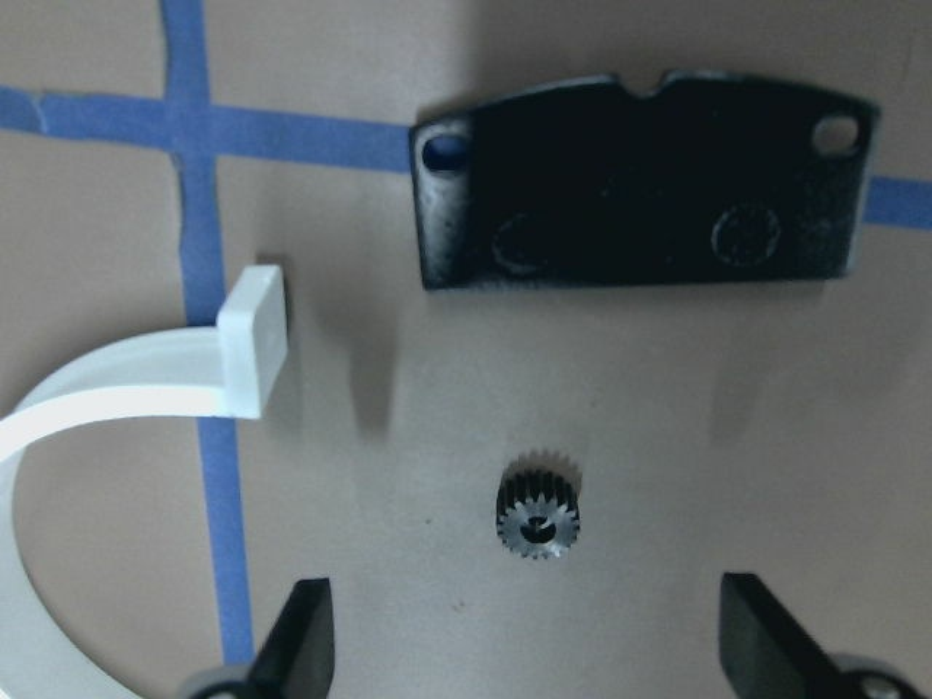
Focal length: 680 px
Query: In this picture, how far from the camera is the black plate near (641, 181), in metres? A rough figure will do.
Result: 0.13 m.
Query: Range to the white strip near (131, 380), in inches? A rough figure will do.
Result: 6 in.
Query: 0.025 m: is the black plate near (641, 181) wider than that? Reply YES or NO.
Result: YES.
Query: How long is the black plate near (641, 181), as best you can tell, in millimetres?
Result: 89 mm.
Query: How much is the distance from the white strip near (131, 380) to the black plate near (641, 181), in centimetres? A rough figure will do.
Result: 11 cm.
